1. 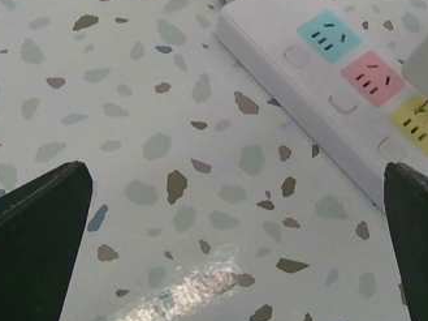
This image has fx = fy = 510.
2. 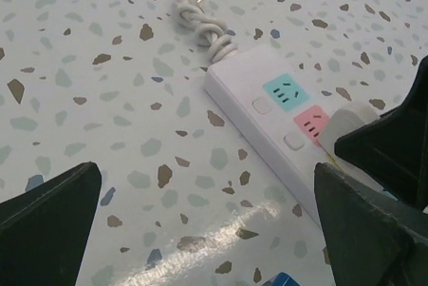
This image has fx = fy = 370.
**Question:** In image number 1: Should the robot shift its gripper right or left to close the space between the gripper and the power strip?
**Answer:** right

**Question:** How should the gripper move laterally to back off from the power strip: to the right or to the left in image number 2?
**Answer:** left

